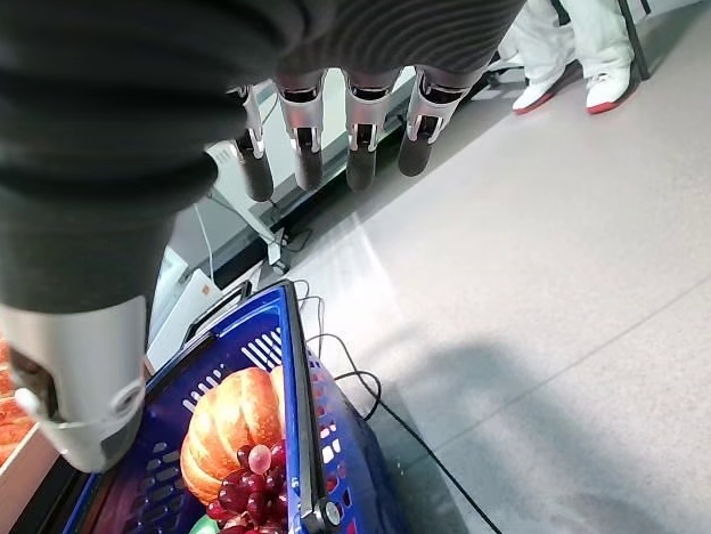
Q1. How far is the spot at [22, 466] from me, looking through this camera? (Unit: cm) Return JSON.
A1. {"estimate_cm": 34.9}

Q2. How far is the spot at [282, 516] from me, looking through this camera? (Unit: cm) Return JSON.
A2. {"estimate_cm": 30.7}

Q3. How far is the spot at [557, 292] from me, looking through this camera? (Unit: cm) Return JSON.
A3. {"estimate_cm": 68.9}

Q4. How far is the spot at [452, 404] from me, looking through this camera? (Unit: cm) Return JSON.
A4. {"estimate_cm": 62.6}

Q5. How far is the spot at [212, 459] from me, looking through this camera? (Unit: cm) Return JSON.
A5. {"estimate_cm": 41.1}

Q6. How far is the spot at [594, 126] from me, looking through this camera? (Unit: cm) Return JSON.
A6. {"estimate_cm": 101.4}

